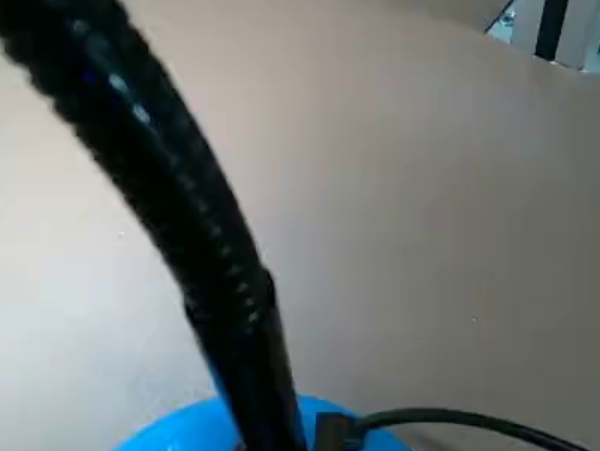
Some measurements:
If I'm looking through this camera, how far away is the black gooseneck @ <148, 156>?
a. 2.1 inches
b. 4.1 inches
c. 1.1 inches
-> a
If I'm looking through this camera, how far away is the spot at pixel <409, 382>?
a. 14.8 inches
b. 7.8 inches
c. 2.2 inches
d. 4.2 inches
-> b
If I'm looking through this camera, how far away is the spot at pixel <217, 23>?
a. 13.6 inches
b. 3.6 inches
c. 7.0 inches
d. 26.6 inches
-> a
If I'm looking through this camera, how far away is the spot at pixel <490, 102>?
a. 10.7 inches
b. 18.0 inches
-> a
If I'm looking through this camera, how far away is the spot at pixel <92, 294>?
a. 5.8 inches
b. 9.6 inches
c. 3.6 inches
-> b
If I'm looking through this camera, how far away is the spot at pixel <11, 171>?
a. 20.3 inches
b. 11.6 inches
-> b
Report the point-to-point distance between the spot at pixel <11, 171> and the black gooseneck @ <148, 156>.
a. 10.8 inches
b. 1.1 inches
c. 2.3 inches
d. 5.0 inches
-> a
